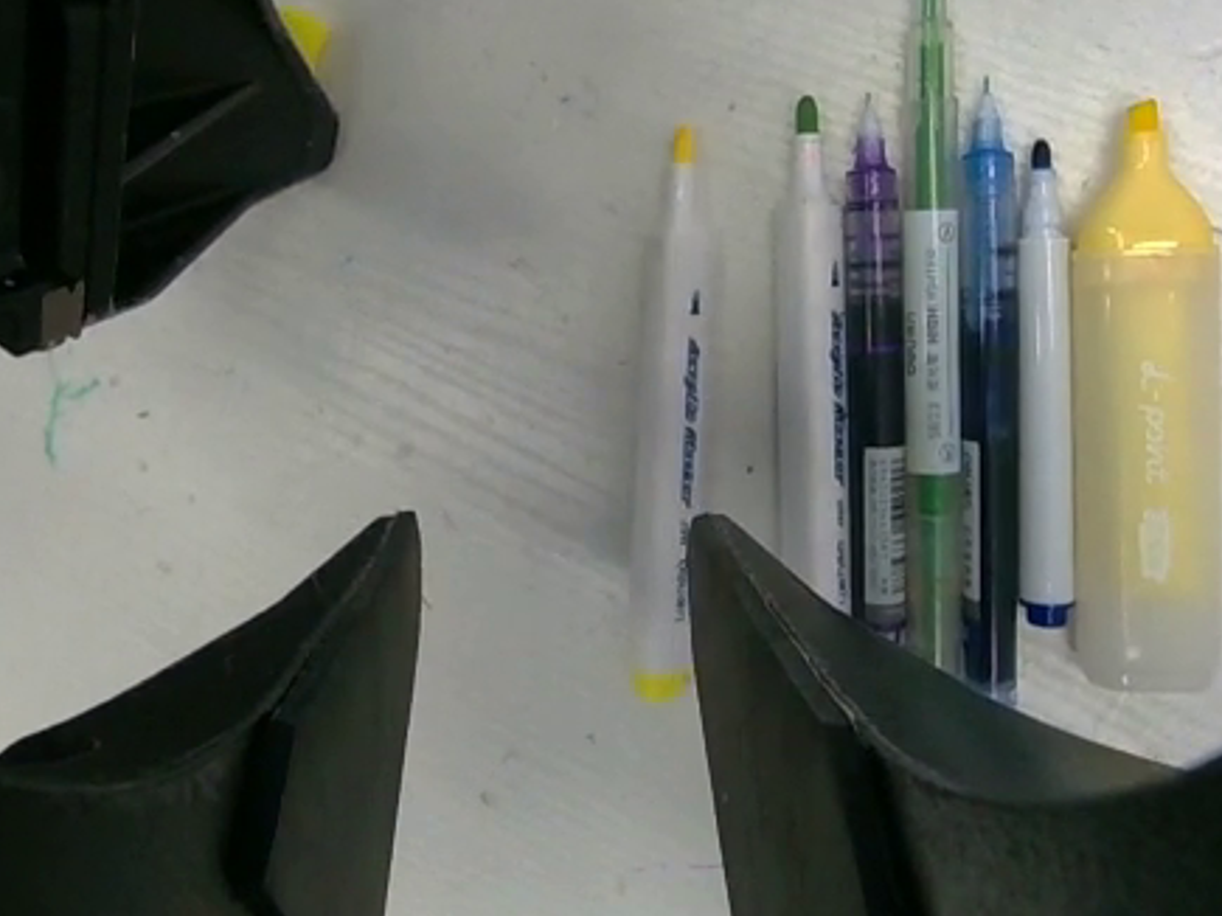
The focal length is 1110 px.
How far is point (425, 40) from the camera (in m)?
0.23
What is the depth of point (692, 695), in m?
0.23
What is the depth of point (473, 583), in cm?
23.4
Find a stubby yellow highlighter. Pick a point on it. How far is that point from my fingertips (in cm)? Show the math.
Where the fingertips would meet: pixel (551, 493), depth ≈ 14.9 cm
Stubby yellow highlighter: pixel (1144, 428), depth ≈ 19.3 cm
Forward = object depth - fingertip depth = 19.3 - 14.9 = 4.4 cm
Right of the fingertips ≈ 10.4 cm
Down from the fingertips ≈ -0.6 cm
Straight-line distance = √(forward² + right² + down²) = √(4.4² + 10.4² + (-0.6)²) = 11.3 cm
